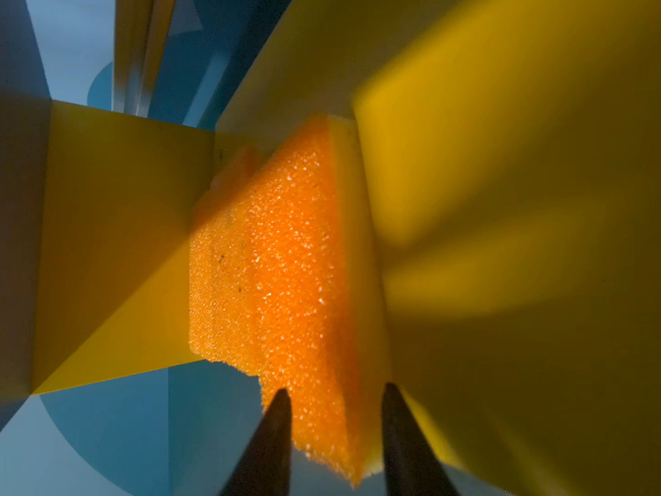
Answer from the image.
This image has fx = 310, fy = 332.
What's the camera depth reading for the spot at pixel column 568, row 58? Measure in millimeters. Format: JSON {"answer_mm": 64}
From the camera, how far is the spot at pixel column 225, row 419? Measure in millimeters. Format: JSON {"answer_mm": 300}
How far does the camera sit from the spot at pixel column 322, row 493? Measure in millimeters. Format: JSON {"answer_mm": 166}
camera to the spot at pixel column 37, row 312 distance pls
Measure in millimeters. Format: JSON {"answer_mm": 212}
